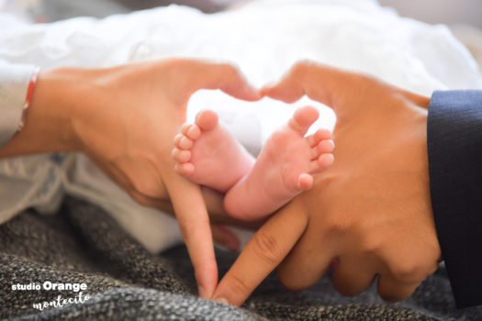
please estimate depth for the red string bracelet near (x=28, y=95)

Close to 38.3 cm.

